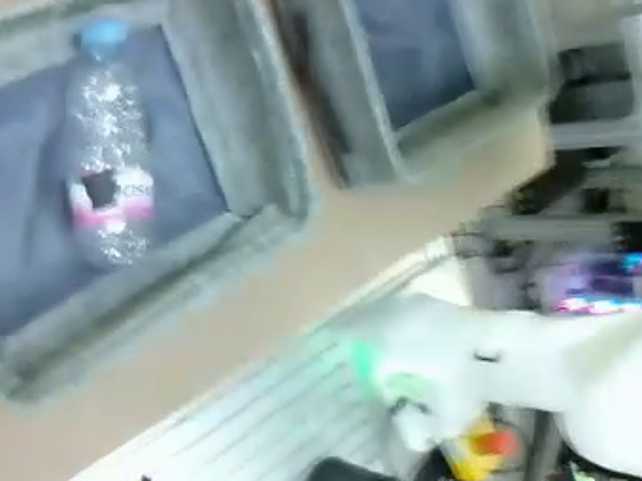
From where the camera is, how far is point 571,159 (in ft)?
7.352

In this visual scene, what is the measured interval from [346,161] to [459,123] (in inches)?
6.47

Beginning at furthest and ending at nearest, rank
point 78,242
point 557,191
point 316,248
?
point 557,191, point 316,248, point 78,242

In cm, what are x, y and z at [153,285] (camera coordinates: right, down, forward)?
(-12.2, 3.2, 49.2)

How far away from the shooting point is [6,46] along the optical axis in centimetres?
41.8

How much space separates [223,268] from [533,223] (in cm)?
166.7

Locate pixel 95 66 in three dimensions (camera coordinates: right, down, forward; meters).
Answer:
(-0.154, -0.123, 0.448)

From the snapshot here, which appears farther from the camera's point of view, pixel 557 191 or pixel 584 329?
pixel 557 191

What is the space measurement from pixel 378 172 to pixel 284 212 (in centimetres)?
9.9

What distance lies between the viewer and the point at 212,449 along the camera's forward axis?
2.368ft

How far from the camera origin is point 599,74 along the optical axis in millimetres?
2287

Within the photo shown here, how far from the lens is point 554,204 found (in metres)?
2.123

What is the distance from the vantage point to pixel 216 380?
553 millimetres

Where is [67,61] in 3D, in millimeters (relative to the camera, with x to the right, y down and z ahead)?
(-179, -131, 455)

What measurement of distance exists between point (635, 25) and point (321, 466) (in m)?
1.322

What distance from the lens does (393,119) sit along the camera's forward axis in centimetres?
67.2

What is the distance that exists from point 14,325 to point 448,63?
0.517 m

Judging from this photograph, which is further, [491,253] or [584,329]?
[491,253]

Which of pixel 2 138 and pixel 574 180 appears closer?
pixel 2 138

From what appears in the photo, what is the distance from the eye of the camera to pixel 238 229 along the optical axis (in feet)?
1.760

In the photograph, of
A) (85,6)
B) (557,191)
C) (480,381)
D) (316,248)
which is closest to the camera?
(85,6)

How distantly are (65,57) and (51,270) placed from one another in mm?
152

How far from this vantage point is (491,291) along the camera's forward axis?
89.36 inches
